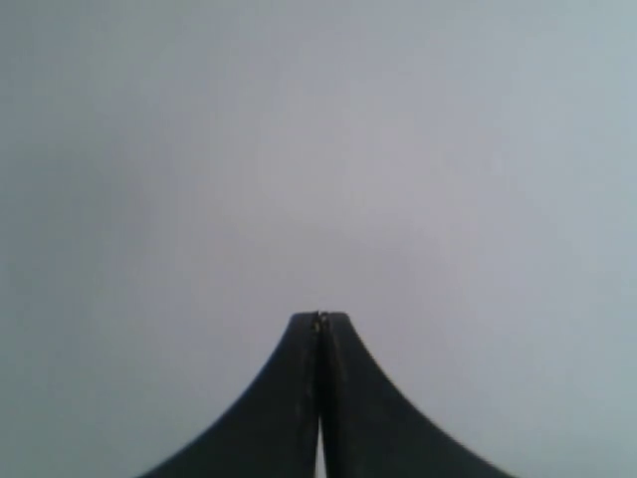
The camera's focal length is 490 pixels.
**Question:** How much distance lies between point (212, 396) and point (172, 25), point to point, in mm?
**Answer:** 283 millimeters

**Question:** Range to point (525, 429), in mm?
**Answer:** 369 millimeters

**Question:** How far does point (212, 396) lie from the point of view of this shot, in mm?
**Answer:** 359 millimeters

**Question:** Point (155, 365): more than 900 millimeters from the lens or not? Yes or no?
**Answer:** no

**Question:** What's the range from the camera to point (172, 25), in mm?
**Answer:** 384 millimeters

